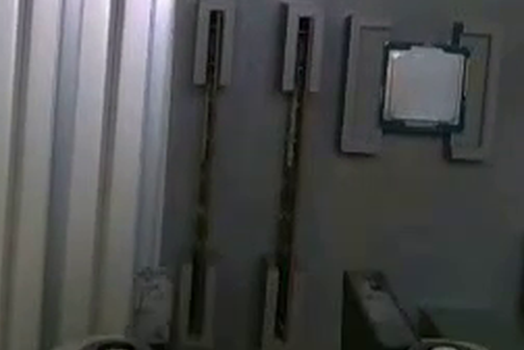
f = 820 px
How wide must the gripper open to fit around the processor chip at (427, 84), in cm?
3.4
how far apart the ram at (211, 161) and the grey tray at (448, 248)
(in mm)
112
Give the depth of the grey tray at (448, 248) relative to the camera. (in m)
0.360
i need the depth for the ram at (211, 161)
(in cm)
35.4
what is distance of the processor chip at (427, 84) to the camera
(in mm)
343
